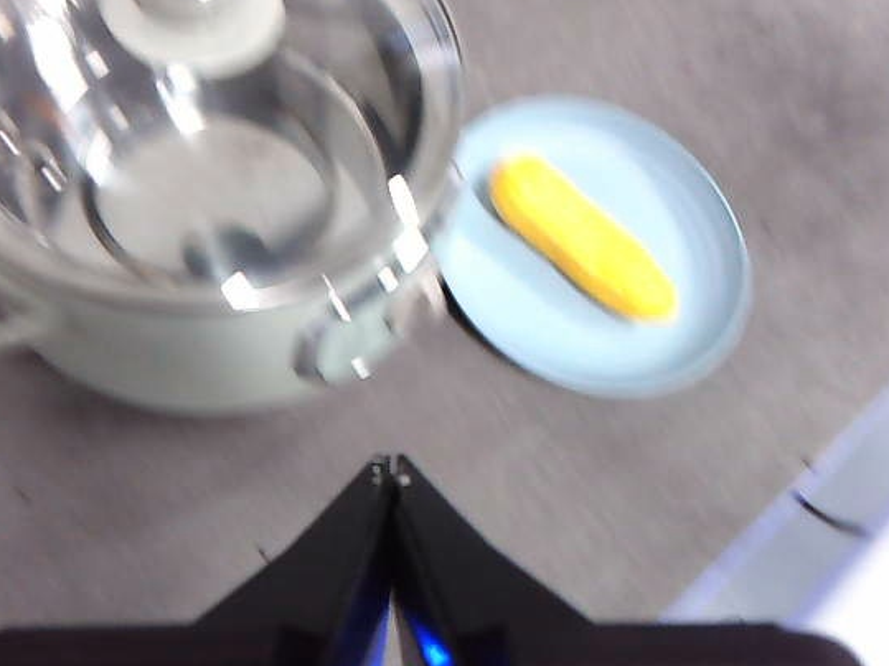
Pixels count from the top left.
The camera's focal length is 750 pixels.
1. Determine whether the corn is narrower than 6 centimetres.
yes
2. Depth estimate for the corn, please. Reply in plain English.
That's 45.4 centimetres.
3. quick check: the bench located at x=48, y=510 or the steamer closer to cam? Reply in plain English.
That would be the steamer.
4. The corn: how long? Reply in plain English.
I'd put the corn at 14.4 centimetres.
